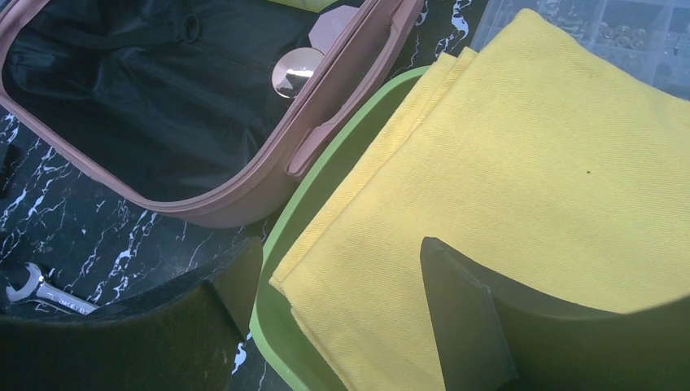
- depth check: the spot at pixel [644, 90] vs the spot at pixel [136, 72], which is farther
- The spot at pixel [136, 72]
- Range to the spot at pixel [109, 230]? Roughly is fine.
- 0.41 m
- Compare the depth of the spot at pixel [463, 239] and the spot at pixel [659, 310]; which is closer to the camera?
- The spot at pixel [659, 310]
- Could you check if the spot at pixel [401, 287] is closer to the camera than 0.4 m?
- Yes
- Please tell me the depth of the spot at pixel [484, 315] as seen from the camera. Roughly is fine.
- 0.08 m
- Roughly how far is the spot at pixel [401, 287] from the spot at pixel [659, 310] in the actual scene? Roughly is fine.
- 0.18 m
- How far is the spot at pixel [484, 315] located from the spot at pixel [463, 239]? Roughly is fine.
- 0.15 m
